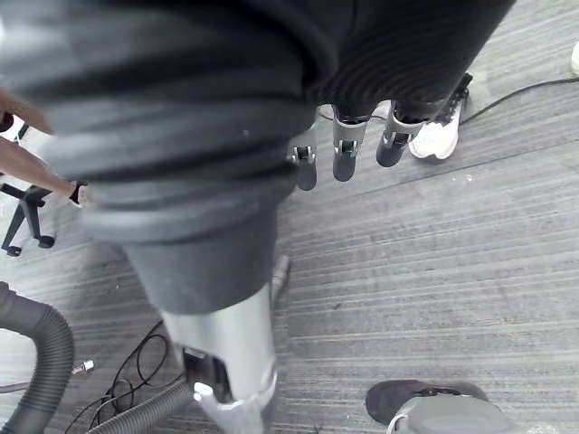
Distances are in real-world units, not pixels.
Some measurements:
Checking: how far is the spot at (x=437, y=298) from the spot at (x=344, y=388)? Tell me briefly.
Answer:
Somewhere around 251 mm.
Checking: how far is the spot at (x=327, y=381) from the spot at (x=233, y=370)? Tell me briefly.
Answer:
Somewhere around 561 mm.
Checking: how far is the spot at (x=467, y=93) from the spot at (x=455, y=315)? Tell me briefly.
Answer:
Somewhere around 528 mm.
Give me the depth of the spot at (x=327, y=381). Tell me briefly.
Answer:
Around 553 mm.
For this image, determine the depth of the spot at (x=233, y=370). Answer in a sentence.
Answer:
The depth is 72 mm.
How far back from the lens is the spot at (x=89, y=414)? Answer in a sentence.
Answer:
I'd estimate 754 mm.
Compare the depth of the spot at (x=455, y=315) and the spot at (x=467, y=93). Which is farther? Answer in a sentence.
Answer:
The spot at (x=467, y=93) is deeper.
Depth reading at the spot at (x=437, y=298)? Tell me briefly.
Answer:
Approximately 530 mm.
